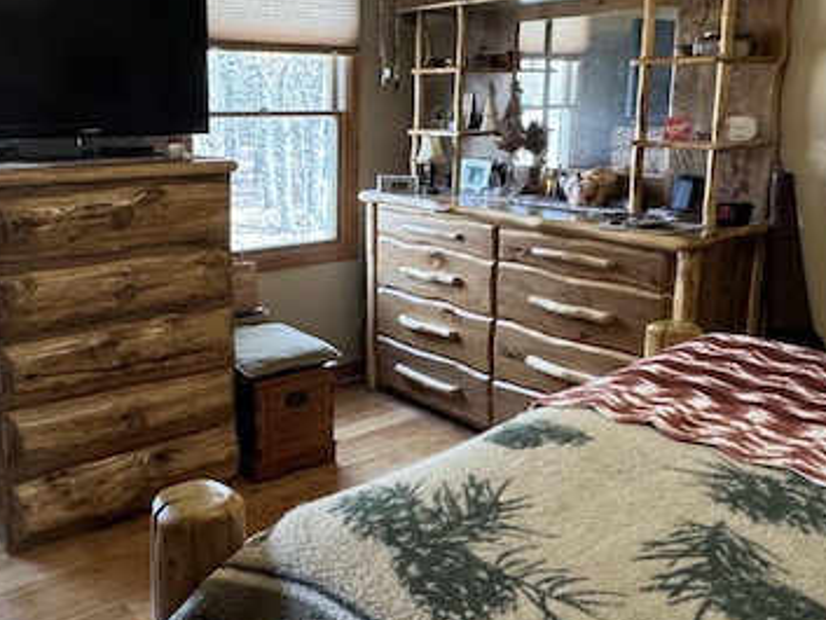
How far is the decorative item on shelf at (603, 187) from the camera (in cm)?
326.4
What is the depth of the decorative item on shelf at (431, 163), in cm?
390.0
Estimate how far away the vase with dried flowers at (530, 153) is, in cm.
363.9
